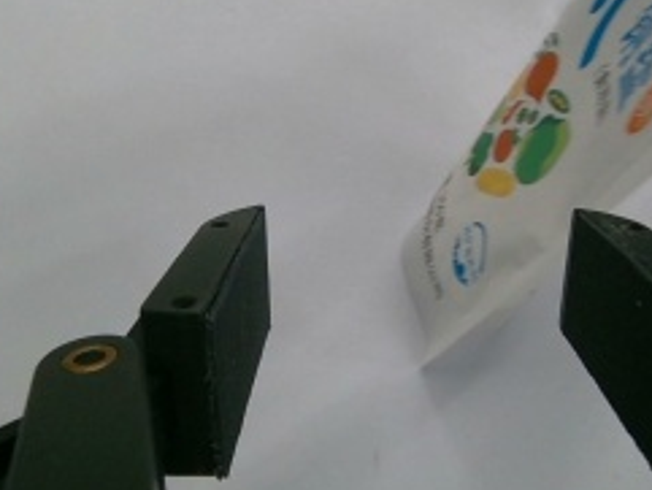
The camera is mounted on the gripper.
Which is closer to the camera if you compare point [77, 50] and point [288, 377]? Point [288, 377]
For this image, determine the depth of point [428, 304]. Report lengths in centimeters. 19.3 centimetres
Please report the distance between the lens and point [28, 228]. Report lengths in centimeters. 18.7 centimetres
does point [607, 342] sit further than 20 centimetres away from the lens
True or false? False
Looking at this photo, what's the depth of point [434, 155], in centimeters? 24.1 centimetres
